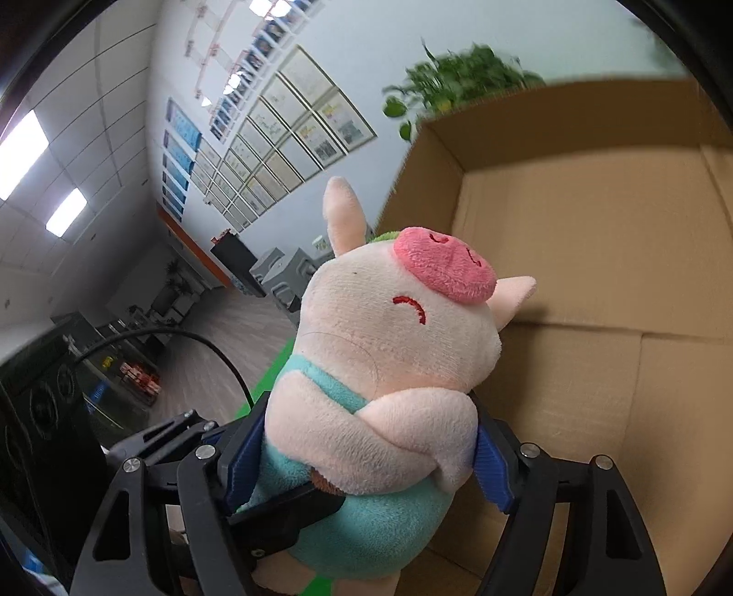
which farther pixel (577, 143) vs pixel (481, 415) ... pixel (577, 143)
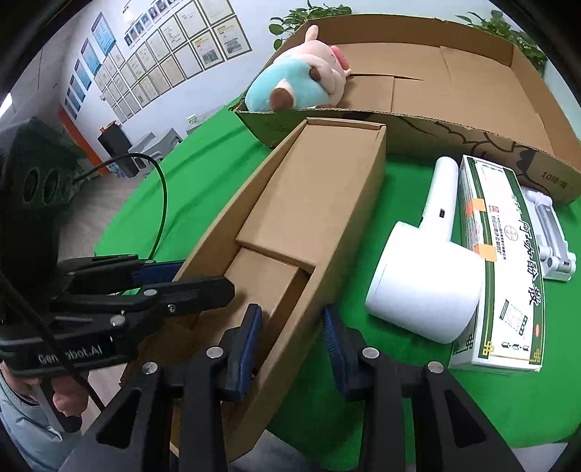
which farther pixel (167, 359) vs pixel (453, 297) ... pixel (167, 359)
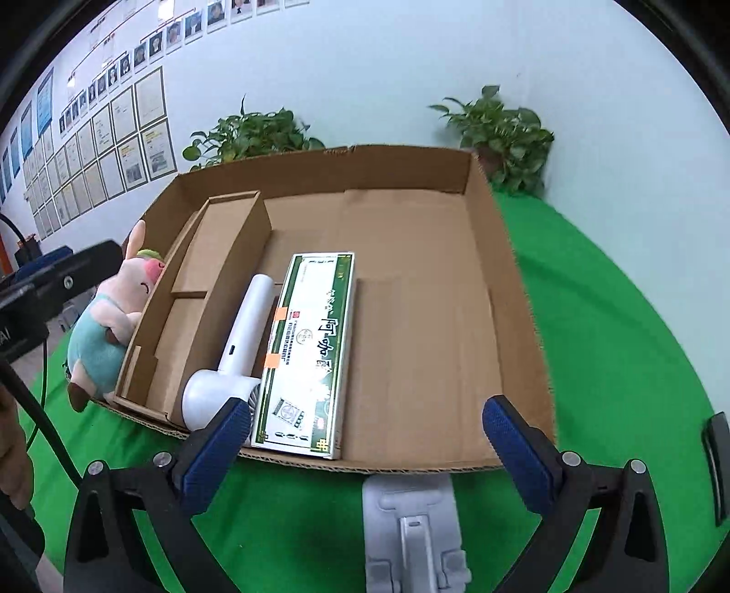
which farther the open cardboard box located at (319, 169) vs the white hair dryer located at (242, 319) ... the open cardboard box
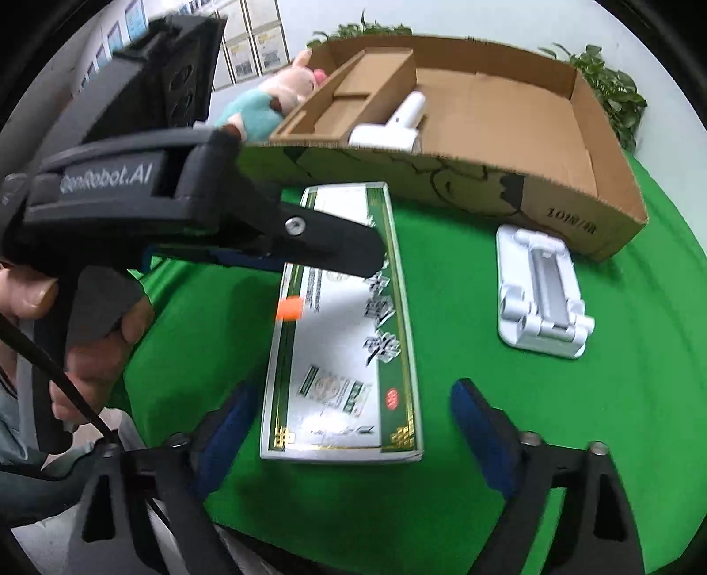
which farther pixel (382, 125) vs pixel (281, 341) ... pixel (382, 125)
